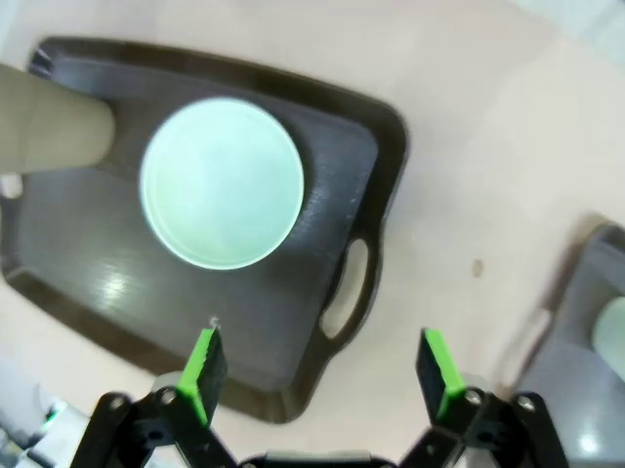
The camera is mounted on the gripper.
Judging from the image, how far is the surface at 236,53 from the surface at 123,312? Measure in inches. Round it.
10 in
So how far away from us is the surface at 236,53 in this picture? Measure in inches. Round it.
10 in
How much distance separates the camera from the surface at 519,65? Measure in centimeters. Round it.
24 cm
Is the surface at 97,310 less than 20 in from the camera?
yep
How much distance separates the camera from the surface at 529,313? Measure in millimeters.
278 mm
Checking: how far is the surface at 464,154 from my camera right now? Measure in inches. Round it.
10 in
